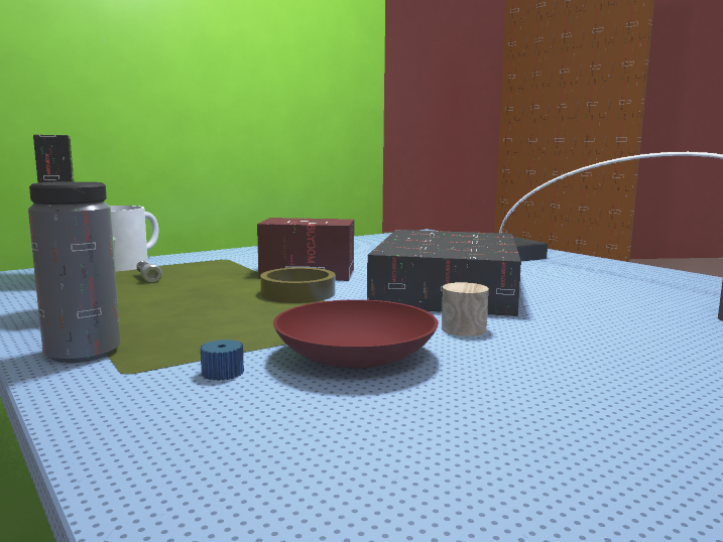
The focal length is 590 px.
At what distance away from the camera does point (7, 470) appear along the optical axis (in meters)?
1.07

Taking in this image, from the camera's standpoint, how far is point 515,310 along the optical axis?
25.32 inches

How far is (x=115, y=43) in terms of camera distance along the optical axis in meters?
1.06

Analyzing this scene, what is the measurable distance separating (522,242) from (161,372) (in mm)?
674

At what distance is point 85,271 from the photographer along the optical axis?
0.48 m

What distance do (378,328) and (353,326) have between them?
0.02 metres

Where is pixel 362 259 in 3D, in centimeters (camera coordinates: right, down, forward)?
(0.2, -1.9, 97.1)

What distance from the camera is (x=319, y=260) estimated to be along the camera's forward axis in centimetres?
80.7

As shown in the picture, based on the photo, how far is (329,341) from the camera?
1.789ft

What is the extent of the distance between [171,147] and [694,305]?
92.8cm

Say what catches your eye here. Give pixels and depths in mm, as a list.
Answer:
- box [307,245]: 804 mm
- bolt [149,271]: 789 mm
- bowl [355,330]: 564 mm
- cylinder [465,308]: 570 mm

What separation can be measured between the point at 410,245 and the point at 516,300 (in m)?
0.15

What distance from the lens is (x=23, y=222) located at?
1.02 m

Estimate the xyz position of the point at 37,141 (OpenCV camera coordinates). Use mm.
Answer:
(-385, -154, 715)

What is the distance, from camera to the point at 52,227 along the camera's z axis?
47.0 centimetres

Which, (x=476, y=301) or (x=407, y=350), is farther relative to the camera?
(x=476, y=301)

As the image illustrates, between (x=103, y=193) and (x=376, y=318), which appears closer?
(x=103, y=193)
